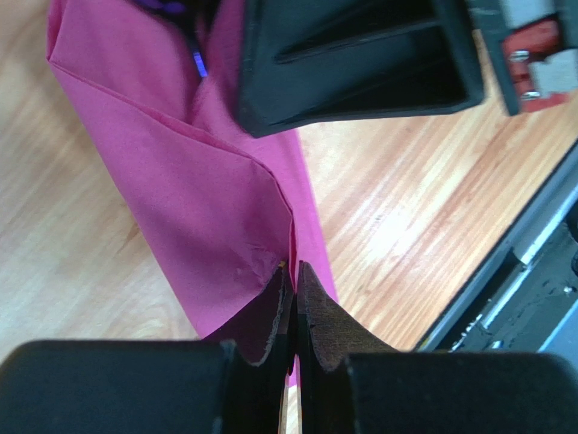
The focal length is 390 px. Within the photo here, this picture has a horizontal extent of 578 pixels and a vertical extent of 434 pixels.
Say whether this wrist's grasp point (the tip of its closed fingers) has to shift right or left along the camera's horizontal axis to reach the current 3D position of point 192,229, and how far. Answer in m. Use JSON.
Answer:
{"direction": "left", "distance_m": 0.036}

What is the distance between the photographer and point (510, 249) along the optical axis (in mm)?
285

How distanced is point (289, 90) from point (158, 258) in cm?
8.0

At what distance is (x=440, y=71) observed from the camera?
9.7 cm

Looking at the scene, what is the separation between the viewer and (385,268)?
22.0 centimetres

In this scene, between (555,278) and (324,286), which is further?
(555,278)

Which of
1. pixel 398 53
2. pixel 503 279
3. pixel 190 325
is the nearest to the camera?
pixel 398 53

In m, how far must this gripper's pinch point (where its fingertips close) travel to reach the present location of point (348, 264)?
0.06

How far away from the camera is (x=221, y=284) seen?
0.15 m

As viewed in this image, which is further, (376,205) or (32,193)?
(376,205)

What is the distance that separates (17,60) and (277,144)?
8.7cm

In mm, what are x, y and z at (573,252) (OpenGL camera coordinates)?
(234, -29, -314)

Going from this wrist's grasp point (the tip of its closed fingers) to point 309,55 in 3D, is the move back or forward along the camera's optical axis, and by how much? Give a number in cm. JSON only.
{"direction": "back", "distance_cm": 4.6}

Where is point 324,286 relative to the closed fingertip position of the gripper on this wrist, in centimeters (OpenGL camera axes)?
(1.6, -1.5, -5.1)

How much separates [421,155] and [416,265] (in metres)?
0.07

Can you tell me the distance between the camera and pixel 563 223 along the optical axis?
296mm

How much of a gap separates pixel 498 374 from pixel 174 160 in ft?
0.39

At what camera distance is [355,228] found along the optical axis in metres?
0.20

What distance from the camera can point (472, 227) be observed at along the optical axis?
0.804 feet

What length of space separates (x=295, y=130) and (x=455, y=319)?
0.20m

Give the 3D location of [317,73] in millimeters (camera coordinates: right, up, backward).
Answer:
(8, 40, -110)

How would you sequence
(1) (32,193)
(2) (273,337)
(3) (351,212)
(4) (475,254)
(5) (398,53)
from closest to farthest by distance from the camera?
1. (2) (273,337)
2. (5) (398,53)
3. (1) (32,193)
4. (3) (351,212)
5. (4) (475,254)

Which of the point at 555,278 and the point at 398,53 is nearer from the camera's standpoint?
the point at 398,53

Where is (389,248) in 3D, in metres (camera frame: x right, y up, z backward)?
(0.056, -0.018, -0.216)

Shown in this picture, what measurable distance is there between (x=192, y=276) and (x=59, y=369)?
0.379ft

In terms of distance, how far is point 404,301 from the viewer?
0.24 m

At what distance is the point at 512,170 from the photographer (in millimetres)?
244
